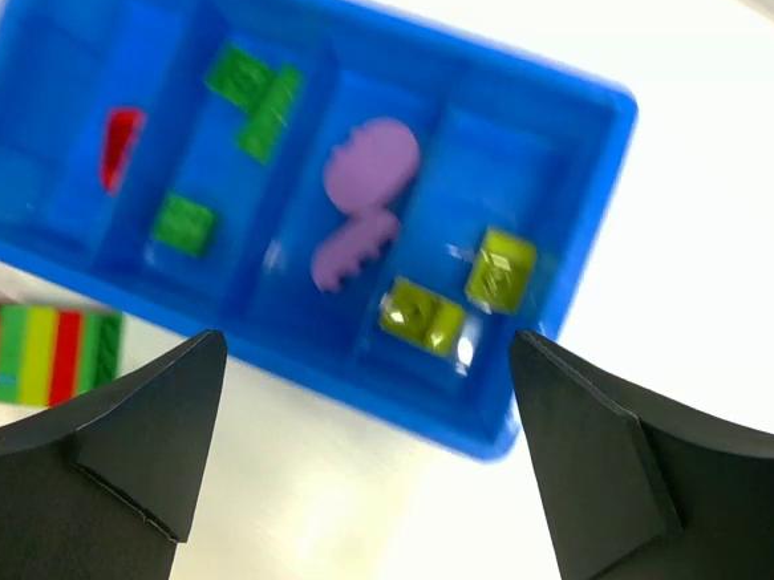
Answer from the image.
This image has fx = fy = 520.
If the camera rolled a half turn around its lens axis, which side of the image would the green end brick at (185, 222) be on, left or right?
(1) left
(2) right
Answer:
2
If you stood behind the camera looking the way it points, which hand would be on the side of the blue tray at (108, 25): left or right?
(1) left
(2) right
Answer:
1
